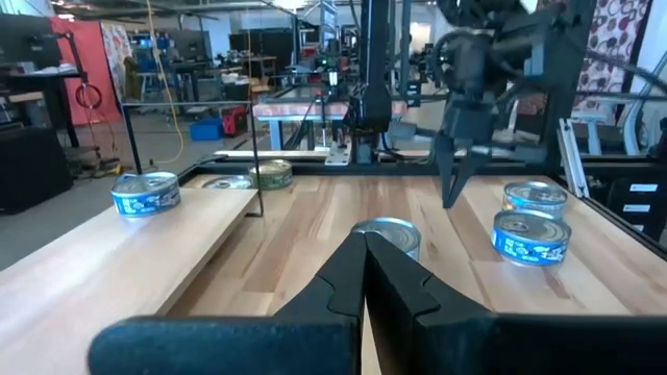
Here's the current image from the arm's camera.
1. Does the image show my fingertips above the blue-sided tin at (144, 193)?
No.
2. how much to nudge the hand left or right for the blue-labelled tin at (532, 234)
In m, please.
About 0.223 m right.
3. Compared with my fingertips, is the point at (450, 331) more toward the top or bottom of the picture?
The point at (450, 331) is nearer the bottom of the picture than the fingertips.
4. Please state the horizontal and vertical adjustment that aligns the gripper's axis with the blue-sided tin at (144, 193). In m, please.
Go 0.263 m left and 0.099 m down.
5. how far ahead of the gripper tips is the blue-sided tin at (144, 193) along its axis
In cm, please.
Around 31.7 cm forward.
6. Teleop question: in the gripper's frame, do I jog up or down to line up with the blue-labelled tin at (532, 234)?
Move down.
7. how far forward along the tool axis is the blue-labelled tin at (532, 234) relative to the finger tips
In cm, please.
26.2 cm in the pointing direction.
